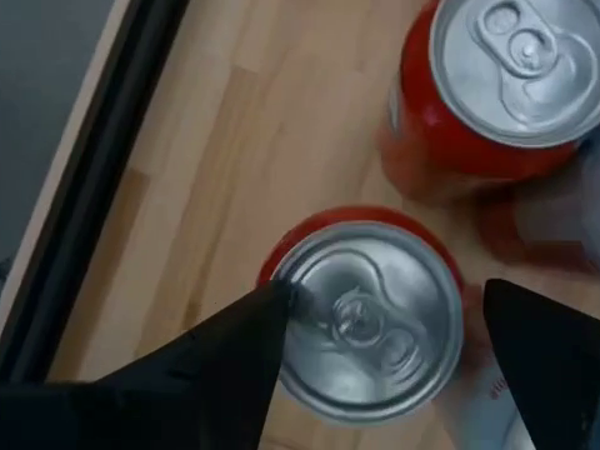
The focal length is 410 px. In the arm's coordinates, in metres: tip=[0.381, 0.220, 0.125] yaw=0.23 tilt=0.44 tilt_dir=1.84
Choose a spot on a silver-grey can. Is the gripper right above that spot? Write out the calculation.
Silver-grey can: pixel (375, 324)
Going straight down, the gripper lands at: (381, 299)
Error right in the picture ≈ -0.002 m
Error up in the picture ≈ -0.007 m
Picture right, in the arm's axes = (cos(yaw), sin(yaw)) = (cos(0.23), sin(0.23)) = (0.974, 0.228)
Picture up, in the arm's axes = (-sin(yaw), cos(yaw)) = (-0.228, 0.974)
Move = error right × picture right + error up × picture up = -0.002 × (0.974, 0.228) + (-0.007) × (-0.228, 0.974) = (0.000, -0.007) m
New position = tip + move = (0.381, 0.220) + (0.000, -0.007) = (0.381, 0.213) m
Length of the move = √(0.000² + (-0.007)²) = 0.007 m
Lined up (within 0.02 m)? 0.007 < 0.02, so yes
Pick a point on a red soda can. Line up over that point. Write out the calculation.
Red soda can: pixel (514, 66)
Going straight down, the gripper lands at: (381, 299)
Error right in the picture ≈ 0.035 m
Error up in the picture ≈ 0.062 m
Picture right, in the arm's axes = (cos(yaw), sin(yaw)) = (cos(0.23), sin(0.23)) = (0.974, 0.228)
Picture up, in the arm's axes = (-sin(yaw), cos(yaw)) = (-0.228, 0.974)
Move = error right × picture right + error up × picture up = 0.035 × (0.974, 0.228) + 0.062 × (-0.228, 0.974) = (0.020, 0.068) m
New position = tip + move = (0.381, 0.220) + (0.020, 0.068) = (0.401, 0.288) m
Length of the move = √(0.020² + 0.068²) = 0.071 m
Lined up to begin with (within 0.02 m)? 0.071 ≥ 0.02, so no
